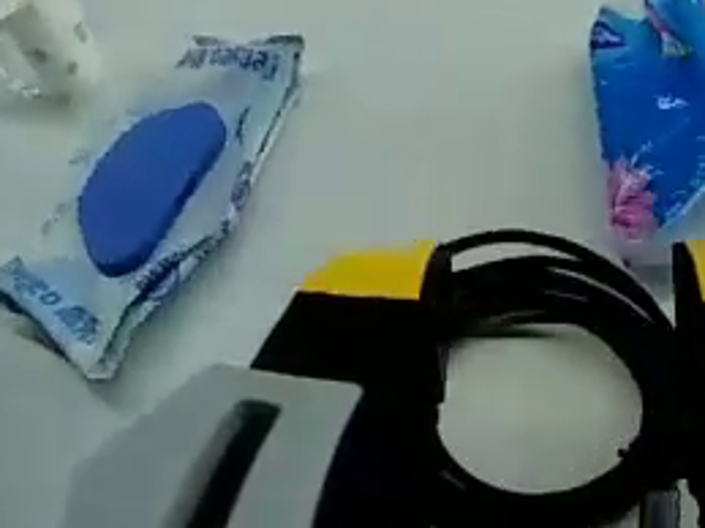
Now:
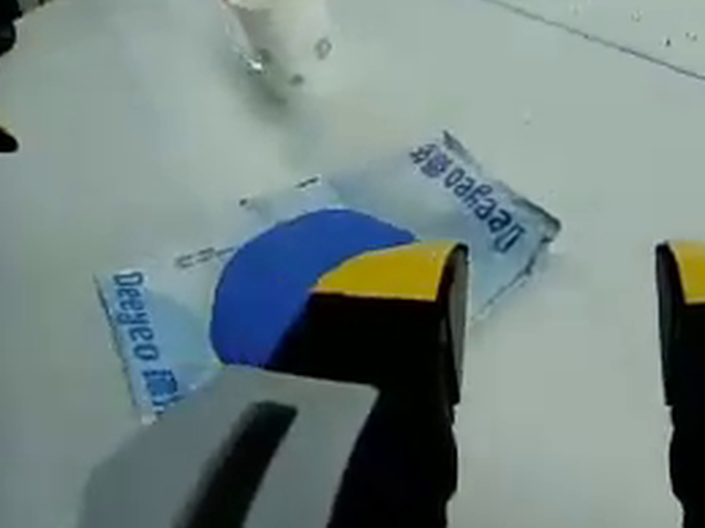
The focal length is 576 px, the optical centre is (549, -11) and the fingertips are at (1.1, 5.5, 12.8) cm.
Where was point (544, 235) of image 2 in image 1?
[295, 52]
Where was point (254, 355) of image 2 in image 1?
[131, 245]
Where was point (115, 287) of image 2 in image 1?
[4, 274]
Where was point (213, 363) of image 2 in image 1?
[103, 279]
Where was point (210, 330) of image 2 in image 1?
[89, 253]
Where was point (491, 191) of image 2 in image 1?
[245, 48]
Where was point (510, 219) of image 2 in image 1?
[266, 55]
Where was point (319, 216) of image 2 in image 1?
[131, 131]
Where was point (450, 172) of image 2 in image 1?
[210, 55]
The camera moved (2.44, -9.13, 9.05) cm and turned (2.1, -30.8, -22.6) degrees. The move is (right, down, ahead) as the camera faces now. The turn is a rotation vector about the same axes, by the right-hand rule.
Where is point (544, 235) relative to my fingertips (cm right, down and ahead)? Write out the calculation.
In image 1: (295, 52)
Lens distortion: too large to triangulate
Estimated depth ≈ 24.7 cm
Right of the camera ≈ -0.2 cm
Down from the camera ≈ 11.3 cm
From the fingertips = (right, down, depth) − fingertips = (-0.2, 11.3, 24.7) − (1.1, 5.5, 12.8) = (-1.3, 5.8, 11.9) cm
Between the fingers? no
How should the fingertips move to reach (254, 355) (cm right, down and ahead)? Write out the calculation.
In image 1: (131, 245)
Lens distortion: too large to triangulate
Estimated depth ≈ 19.0 cm
Right of the camera ≈ -12.9 cm
Down from the camera ≈ 16.1 cm
From the fingertips = (right, down, depth) − fingertips = (-12.9, 16.1, 19.0) − (1.1, 5.5, 12.8) = (-14.0, 10.6, 6.2) cm
Between the fingers? no
